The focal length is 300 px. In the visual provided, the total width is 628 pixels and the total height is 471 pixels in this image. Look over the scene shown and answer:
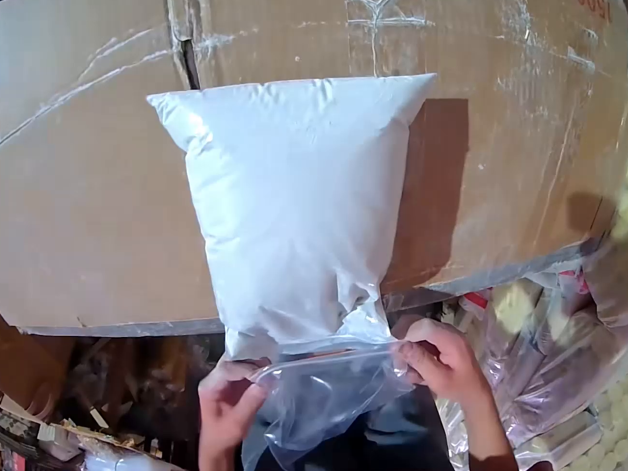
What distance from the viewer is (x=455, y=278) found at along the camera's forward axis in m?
0.296

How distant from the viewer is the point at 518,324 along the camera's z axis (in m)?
0.732

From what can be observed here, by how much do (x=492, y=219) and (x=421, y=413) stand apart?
1.184 ft

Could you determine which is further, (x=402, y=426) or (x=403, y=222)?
(x=402, y=426)

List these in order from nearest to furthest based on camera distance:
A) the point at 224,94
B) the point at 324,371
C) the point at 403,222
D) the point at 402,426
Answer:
the point at 224,94 < the point at 403,222 < the point at 324,371 < the point at 402,426

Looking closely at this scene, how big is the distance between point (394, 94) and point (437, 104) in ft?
0.235

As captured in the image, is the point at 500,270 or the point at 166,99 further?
the point at 500,270

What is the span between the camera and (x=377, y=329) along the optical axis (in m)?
0.231

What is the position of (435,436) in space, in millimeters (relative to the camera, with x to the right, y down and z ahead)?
(197, 328, 373)

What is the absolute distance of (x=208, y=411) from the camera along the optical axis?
0.805 feet

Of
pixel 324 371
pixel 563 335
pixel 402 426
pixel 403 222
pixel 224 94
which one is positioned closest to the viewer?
pixel 224 94

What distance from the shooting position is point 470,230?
26.0 centimetres

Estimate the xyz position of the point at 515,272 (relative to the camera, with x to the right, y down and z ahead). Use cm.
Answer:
(25.6, 4.6, 31.4)

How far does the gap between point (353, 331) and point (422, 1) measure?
0.278m

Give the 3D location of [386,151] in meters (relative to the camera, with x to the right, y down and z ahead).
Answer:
(0.038, -0.045, 0.150)

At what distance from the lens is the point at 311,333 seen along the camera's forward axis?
10.29 inches

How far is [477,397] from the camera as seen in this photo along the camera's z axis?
242 millimetres

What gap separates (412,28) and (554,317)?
0.739 m

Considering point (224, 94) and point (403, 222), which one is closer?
point (224, 94)

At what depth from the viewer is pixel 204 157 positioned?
0.472ft

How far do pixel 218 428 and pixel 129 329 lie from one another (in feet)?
0.515

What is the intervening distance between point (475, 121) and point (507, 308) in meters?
0.800

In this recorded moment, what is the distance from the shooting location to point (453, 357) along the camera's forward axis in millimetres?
244
